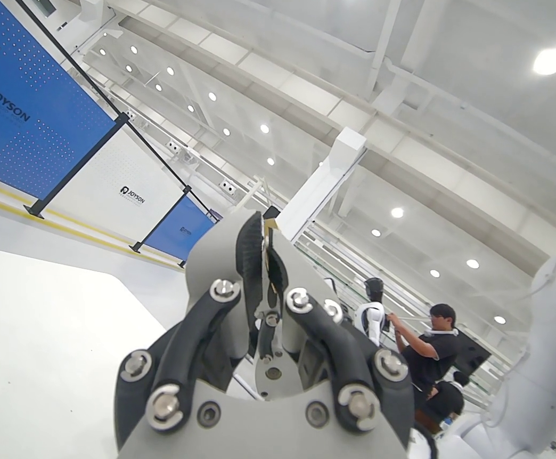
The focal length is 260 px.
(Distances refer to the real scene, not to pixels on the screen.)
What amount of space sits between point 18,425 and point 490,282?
29.892 ft

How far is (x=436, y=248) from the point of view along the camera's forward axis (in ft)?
23.956

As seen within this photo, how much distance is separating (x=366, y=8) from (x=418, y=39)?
1.242 meters

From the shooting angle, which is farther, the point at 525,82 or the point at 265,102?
the point at 265,102

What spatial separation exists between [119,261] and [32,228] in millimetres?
898

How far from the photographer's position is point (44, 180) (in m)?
1.977

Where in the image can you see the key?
(268, 226)

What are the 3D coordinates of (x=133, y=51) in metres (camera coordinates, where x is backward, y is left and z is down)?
(-7.832, 4.599, -5.682)

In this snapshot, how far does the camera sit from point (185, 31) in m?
7.333

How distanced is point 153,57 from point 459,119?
875.8 cm

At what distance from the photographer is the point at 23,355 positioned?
0.275m

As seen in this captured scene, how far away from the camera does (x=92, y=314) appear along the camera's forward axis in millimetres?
453

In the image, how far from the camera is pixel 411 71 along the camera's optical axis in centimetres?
517.3

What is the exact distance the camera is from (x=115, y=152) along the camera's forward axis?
2.366 m

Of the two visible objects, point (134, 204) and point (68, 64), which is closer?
point (68, 64)

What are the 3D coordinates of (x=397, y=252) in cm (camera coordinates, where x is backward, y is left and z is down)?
(-814.9, -382.3, 73.2)

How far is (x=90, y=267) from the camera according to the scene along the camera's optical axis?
201.4 centimetres
